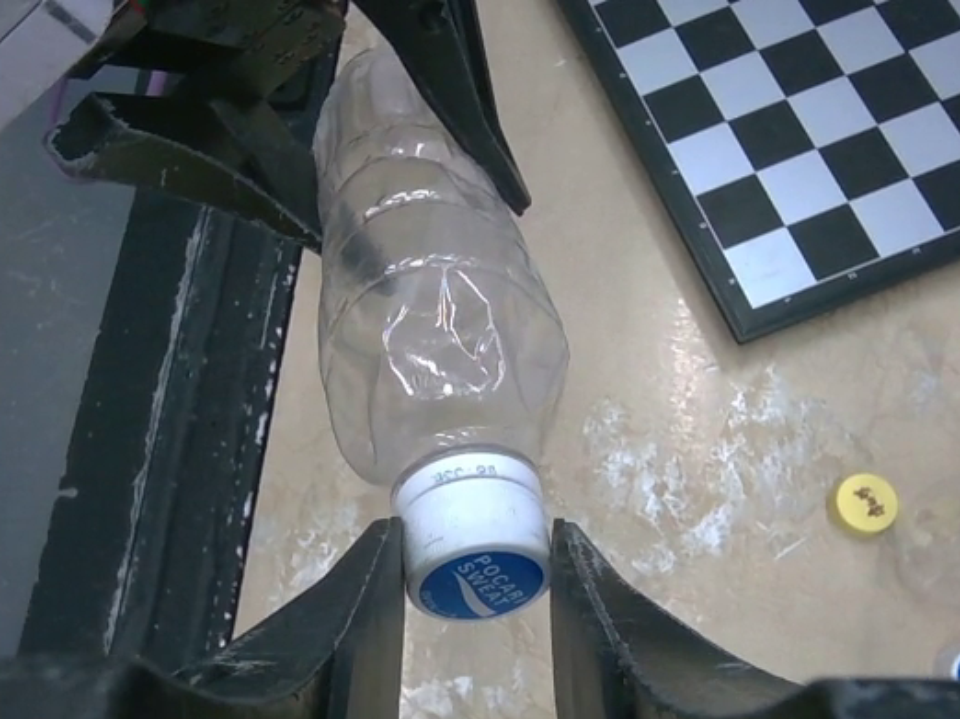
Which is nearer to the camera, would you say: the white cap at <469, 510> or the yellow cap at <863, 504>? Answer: The white cap.
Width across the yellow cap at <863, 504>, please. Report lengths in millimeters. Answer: 29 mm.
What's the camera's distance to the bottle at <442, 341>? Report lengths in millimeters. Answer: 150 mm.
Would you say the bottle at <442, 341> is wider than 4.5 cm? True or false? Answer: True.
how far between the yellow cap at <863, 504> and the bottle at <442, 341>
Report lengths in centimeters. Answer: 27.7 cm.
